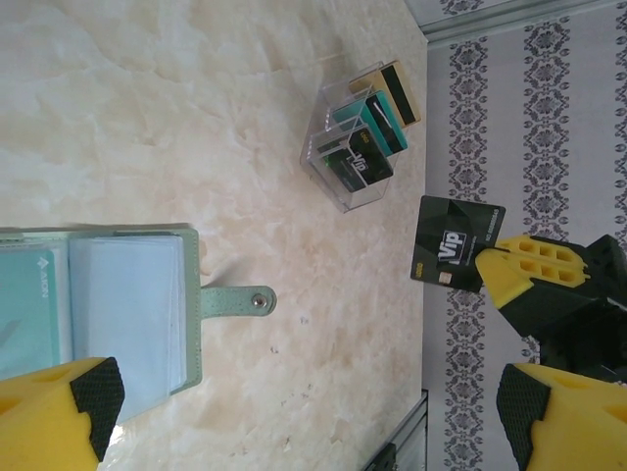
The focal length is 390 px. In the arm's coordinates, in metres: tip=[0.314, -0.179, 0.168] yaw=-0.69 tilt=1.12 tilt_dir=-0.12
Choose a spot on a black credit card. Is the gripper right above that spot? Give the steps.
Black credit card: pixel (456, 240)
Going straight down, the gripper lands at: (20, 324)
Gap right in the image: about 0.207 m
Gap up in the image: about 0.043 m
Image right, in the arm's axes = (cos(yaw), sin(yaw)) = (cos(-0.69), sin(-0.69)) = (0.771, -0.637)
Image up, in the arm's axes = (-sin(yaw), cos(yaw)) = (0.637, 0.771)
Move = gap right * image right + gap up * image up = 0.207 * (0.771, -0.637) + 0.043 * (0.637, 0.771) = (0.187, -0.099) m
Target = tip + move = (0.314, -0.179) + (0.187, -0.099) = (0.501, -0.278) m
Length of the move = sqrt(0.187^2 + (-0.099)^2) = 0.212 m
Lined up (within 0.02 m)? 0.212 >= 0.02, so no
